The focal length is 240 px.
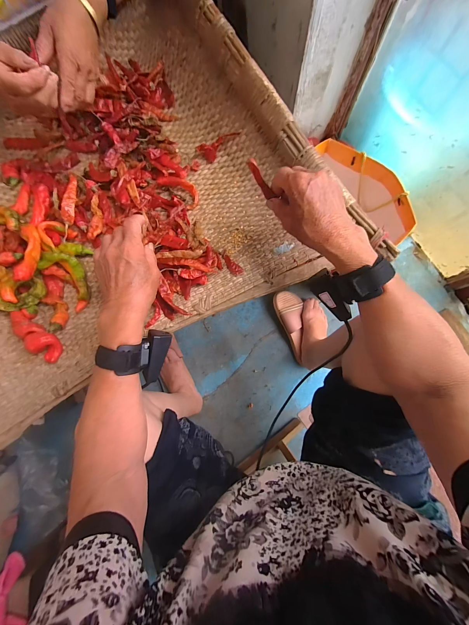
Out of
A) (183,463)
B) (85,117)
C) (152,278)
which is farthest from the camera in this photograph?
(85,117)

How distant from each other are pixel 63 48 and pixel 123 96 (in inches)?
4.92

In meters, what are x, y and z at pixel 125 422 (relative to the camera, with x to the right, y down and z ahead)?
(-0.128, 0.128, 0.278)

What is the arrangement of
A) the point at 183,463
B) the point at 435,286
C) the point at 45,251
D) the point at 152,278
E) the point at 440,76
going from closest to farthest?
the point at 152,278 < the point at 183,463 < the point at 45,251 < the point at 440,76 < the point at 435,286

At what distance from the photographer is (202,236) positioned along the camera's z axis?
41.3cm

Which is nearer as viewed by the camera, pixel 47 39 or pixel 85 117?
pixel 47 39

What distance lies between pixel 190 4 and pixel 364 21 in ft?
1.43

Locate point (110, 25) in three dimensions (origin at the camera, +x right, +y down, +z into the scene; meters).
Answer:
(-0.231, -0.534, 0.441)

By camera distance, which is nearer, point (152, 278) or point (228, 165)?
point (152, 278)

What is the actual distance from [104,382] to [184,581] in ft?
0.65

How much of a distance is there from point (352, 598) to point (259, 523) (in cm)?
12.7

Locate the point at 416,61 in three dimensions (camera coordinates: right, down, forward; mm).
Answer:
(410, -566, 535)

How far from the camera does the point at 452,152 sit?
1.873 ft

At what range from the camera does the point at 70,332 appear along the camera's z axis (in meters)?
0.40

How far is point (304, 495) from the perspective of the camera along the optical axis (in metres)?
0.30

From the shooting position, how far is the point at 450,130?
552mm

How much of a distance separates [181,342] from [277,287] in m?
0.50

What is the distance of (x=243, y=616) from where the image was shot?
0.17 m

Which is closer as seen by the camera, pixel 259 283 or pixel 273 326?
pixel 259 283

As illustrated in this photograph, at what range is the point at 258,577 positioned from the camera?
207mm

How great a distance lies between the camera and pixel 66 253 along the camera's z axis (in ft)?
1.33

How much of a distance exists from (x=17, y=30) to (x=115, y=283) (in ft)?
1.59

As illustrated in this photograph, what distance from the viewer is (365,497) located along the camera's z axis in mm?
240
